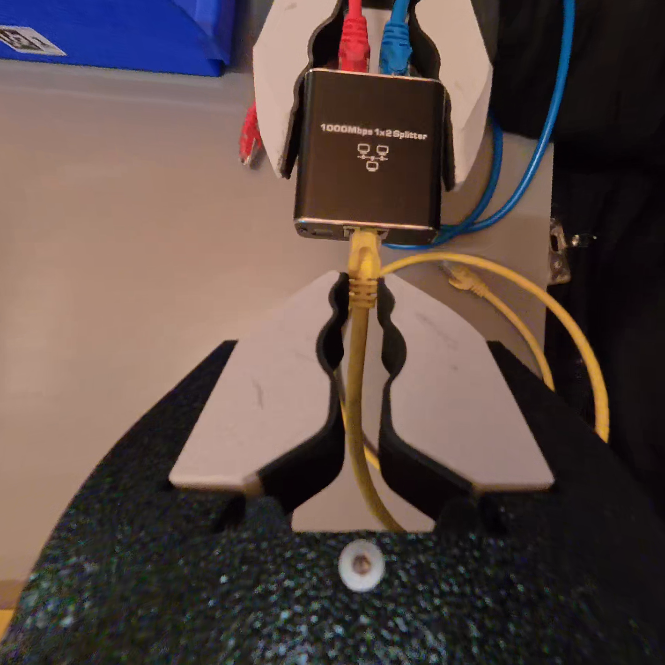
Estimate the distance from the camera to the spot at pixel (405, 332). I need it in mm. Somewhere near 95 mm.
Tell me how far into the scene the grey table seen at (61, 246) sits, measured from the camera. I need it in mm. Roughly 315 mm from the viewpoint.
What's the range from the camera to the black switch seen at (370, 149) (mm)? 129 mm.
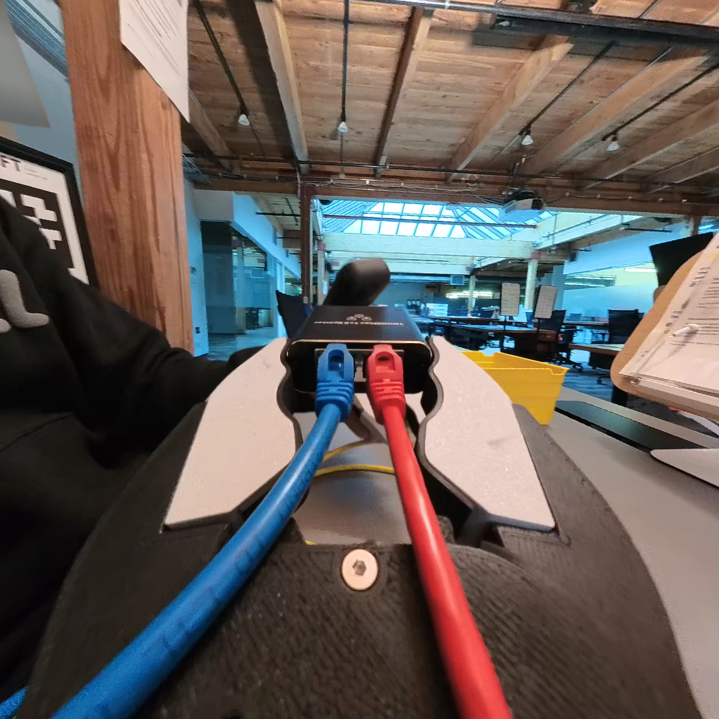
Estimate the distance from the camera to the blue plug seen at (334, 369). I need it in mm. Somewhere near 99 mm.
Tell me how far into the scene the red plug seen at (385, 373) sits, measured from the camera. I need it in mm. Roughly 95 mm from the viewpoint.
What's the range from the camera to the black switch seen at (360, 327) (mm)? 121 mm.
